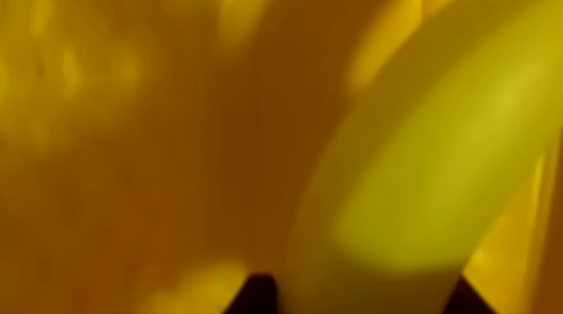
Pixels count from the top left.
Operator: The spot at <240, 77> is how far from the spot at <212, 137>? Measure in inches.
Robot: 0.8 in.
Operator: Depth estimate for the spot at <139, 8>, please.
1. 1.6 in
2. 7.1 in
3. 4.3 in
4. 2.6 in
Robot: 2.
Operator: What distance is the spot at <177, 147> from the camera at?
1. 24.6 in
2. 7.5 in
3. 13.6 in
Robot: 2.
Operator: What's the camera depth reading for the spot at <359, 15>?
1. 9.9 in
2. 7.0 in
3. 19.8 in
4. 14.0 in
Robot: 2.
